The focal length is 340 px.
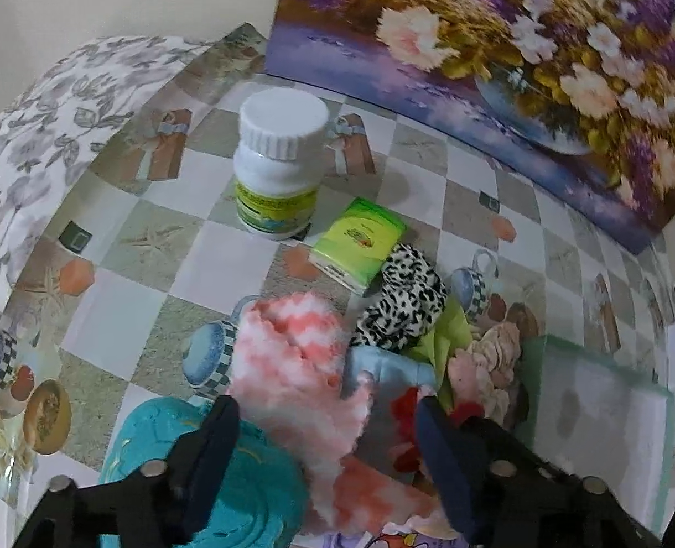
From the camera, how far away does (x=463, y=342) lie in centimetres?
24.5

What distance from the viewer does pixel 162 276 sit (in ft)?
0.720

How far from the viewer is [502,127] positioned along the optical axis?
33.6cm

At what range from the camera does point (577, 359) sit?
0.823 ft

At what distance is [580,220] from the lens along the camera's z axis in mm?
366

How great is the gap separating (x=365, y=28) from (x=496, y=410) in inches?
14.62

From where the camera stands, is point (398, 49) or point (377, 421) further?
point (398, 49)

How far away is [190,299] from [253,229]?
6.7 centimetres

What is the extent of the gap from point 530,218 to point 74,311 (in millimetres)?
433

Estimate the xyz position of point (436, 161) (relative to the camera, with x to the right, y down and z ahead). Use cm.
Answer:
(10.4, -11.9, 33.3)

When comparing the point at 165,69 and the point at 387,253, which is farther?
the point at 165,69

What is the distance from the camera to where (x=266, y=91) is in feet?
0.587

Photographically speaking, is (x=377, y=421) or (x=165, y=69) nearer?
(x=377, y=421)

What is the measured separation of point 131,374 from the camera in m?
0.185

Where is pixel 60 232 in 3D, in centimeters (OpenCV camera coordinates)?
(-21.0, -4.0, 19.5)

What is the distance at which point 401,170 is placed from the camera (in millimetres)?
314

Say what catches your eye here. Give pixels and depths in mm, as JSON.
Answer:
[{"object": "worktop", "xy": [149, 278], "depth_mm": 217}]

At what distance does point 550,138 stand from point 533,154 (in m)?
0.032
